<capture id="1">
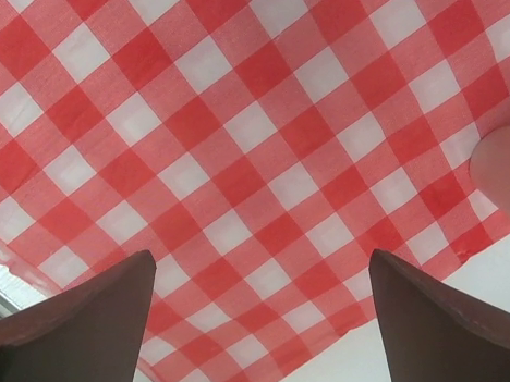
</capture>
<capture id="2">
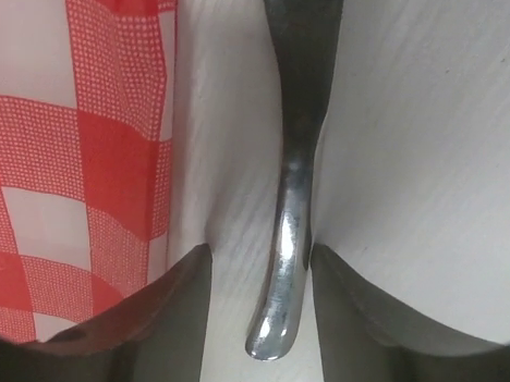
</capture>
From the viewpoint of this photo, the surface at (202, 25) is 11.0 centimeters away.
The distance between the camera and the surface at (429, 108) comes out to 11.6 centimeters.
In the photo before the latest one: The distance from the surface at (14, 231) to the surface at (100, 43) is 16.2 centimeters.
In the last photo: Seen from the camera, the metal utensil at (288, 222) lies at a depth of 13.9 centimeters.
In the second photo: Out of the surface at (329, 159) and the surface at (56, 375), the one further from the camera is the surface at (329, 159).
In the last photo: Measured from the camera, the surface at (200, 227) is 14.5 centimeters away.
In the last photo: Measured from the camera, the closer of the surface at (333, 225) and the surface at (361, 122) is the surface at (361, 122).
